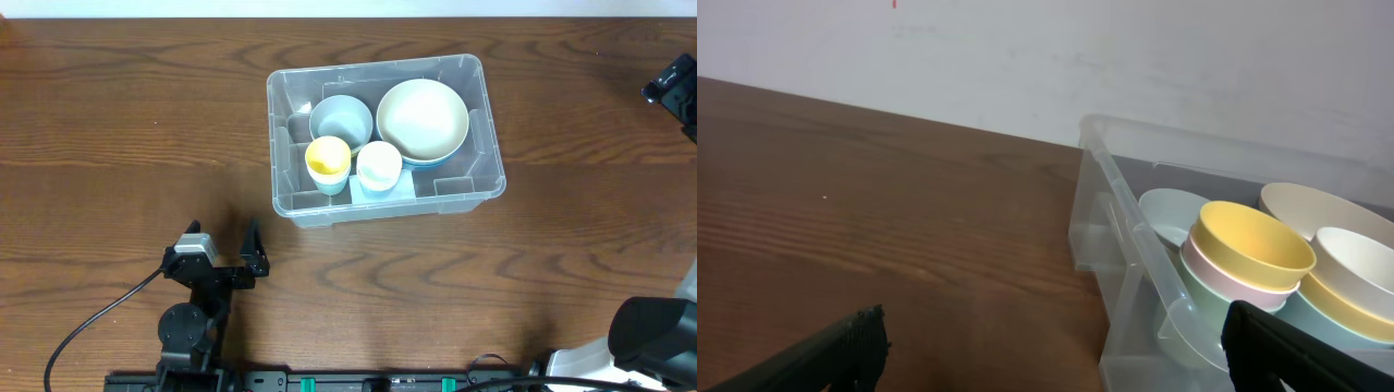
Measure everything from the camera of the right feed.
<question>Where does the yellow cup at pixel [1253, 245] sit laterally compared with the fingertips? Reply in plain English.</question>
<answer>With respect to the gripper tips, the lateral displacement of the yellow cup at pixel [1253, 245] is 144 millimeters to the right.</answer>
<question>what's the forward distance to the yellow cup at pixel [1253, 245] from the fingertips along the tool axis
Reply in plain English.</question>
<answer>Looking down the gripper's axis, the fingertips are behind the yellow cup at pixel [1253, 245] by 135 millimeters.</answer>
